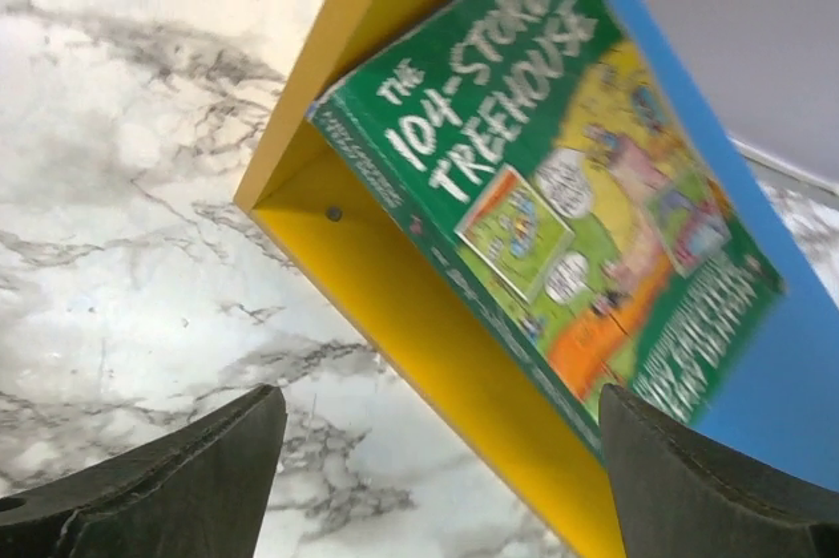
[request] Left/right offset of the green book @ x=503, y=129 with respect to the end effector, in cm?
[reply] right: 2.2cm
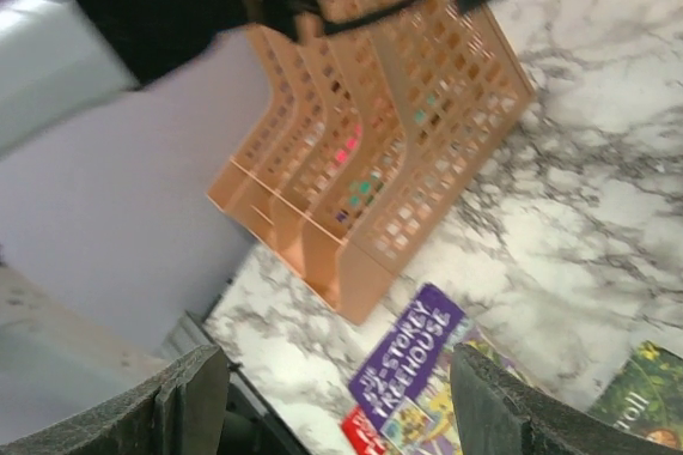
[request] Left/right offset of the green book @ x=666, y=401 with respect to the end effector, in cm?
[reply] right: 17.6cm
